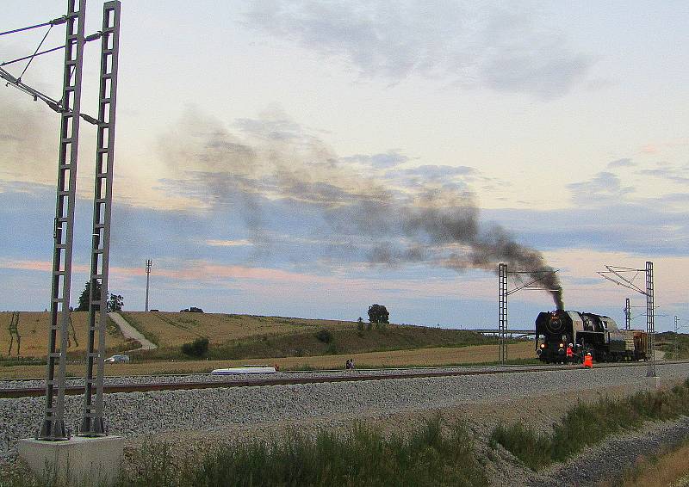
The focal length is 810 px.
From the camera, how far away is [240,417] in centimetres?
1917

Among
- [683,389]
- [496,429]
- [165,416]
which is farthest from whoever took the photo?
[683,389]

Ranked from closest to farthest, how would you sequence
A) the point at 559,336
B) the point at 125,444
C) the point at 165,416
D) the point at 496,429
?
the point at 125,444 < the point at 165,416 < the point at 496,429 < the point at 559,336

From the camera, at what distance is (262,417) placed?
19578mm

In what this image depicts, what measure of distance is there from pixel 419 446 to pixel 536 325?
137 ft

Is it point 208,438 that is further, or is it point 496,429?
point 496,429

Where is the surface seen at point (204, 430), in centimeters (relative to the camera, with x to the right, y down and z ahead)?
(-277, 371, 1598)

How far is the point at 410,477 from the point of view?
15734 mm

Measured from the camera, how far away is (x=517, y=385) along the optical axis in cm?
3198

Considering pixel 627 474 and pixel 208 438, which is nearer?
pixel 208 438

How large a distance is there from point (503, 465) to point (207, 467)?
960 centimetres

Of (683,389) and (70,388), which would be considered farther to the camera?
(683,389)

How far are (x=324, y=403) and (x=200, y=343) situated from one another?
52416 mm

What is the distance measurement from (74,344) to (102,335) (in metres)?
65.9

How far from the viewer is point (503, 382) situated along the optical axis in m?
32.1

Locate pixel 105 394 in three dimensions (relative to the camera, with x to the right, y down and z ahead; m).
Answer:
(-5.49, 3.47, 18.58)

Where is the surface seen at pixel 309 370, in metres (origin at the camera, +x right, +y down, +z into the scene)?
(-1.81, 6.60, 41.97)

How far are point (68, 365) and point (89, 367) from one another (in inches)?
1471

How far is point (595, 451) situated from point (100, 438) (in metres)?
18.2

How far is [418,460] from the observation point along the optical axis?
16.5 m

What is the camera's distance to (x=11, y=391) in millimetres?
19875

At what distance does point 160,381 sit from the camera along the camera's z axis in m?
28.2

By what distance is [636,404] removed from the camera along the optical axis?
33438mm
